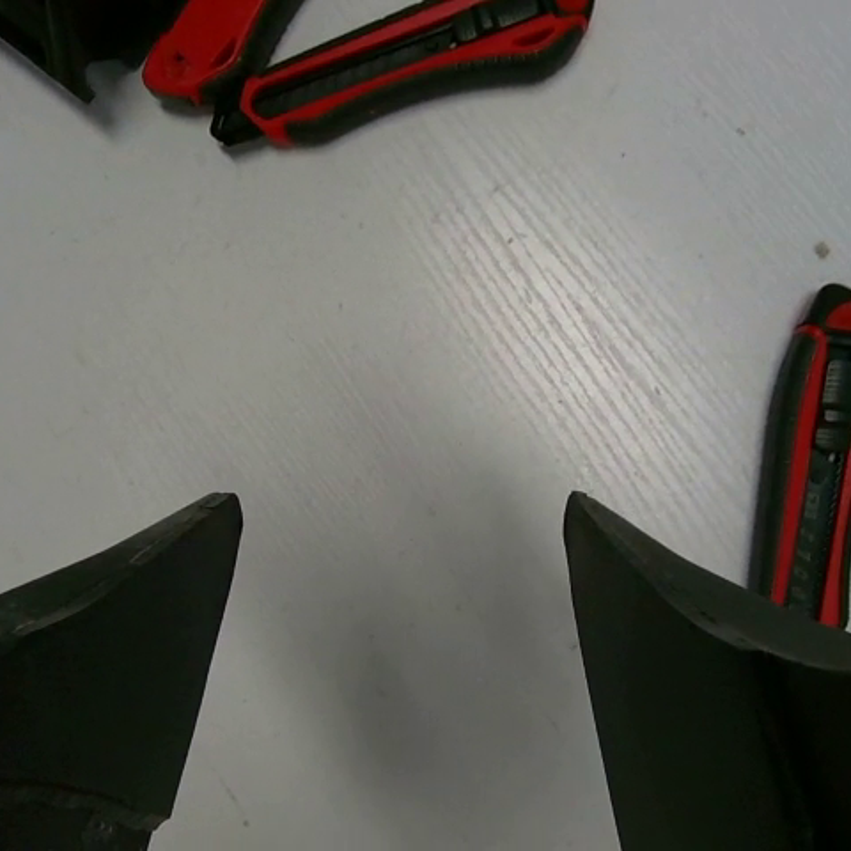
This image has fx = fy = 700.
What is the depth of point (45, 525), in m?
0.307
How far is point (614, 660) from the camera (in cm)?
11.2
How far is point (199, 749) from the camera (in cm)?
29.6
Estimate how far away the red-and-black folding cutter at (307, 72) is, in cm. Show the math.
True size ≈ 16.6 cm
Edges: (144, 72), (554, 72)
Size in the image = 554 - 144 = 410 px
Distance from the camera = focal length × true size / size in the image = 700 × 16.6 / 410 = 28.3 cm
